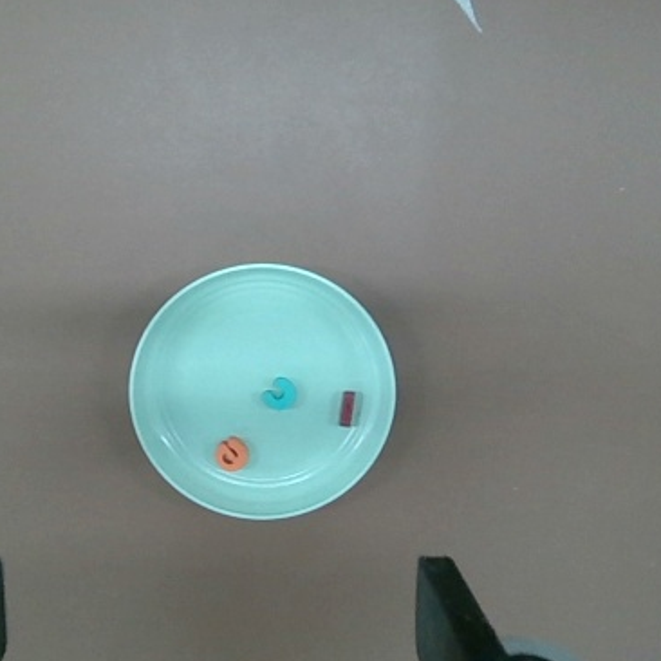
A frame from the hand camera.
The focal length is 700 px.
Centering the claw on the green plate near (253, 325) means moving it 0.008 metres to the right and 0.016 metres up.
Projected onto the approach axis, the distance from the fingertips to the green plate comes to 0.372 metres.
